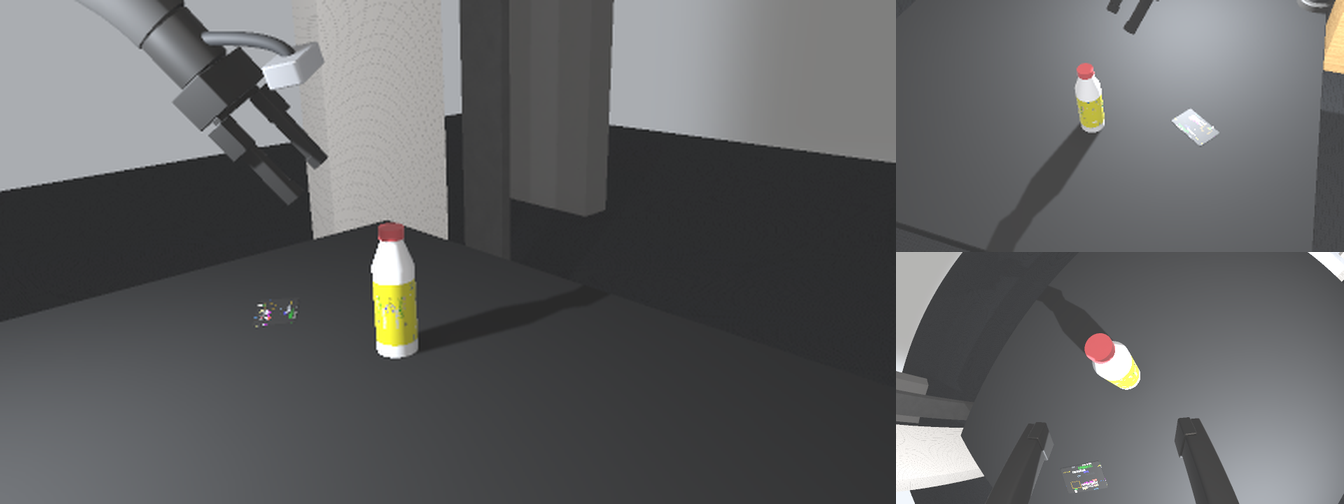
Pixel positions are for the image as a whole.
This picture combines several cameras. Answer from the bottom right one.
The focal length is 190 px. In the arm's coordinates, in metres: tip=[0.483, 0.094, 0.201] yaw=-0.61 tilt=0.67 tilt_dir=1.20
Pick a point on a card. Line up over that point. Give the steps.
Card: pixel (1084, 477)
Going straight down, the gripper lands at: (1145, 421)
Gap right in the picture ≈ -0.116 m
Gap up in the picture ≈ -0.106 m
Picture right, in the arm's axes = (cos(yaw), sin(yaw)) = (cos(-0.61), sin(-0.61)) = (0.820, -0.573)
Picture up, in the arm's axes = (-sin(yaw), cos(yaw)) = (0.573, 0.820)
Move = gap right · picture right + gap up · picture up = -0.116 · (0.820, -0.573) + (-0.106) · (0.573, 0.820) = (-0.156, -0.020) m
Goal = tip + move = (0.483, 0.094) + (-0.156, -0.020) = (0.327, 0.074) m
Distance to move = √((-0.156)² + (-0.020)²) = 0.157 m
Lined up to begin with (within 0.02 m)? 0.157 ≥ 0.02, so no
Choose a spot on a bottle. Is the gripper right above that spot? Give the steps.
Bottle: pixel (1112, 361)
Going straight down, the gripper lands at: (1145, 421)
Gap right in the picture ≈ -0.018 m
Gap up in the picture ≈ 0.070 m
Picture right, in the arm's axes = (cos(yaw), sin(yaw)) = (cos(-0.61), sin(-0.61)) = (0.820, -0.573)
Picture up, in the arm's axes = (-sin(yaw), cos(yaw)) = (0.573, 0.820)
Move = gap right · picture right + gap up · picture up = -0.018 · (0.820, -0.573) + 0.070 · (0.573, 0.820) = (0.025, 0.068) m
Goal = tip + move = (0.483, 0.094) + (0.025, 0.068) = (0.508, 0.162) m
Distance to move = √(0.025² + 0.068²) = 0.072 m
Lined up (within 0.02 m)? 0.072 ≥ 0.02, so no
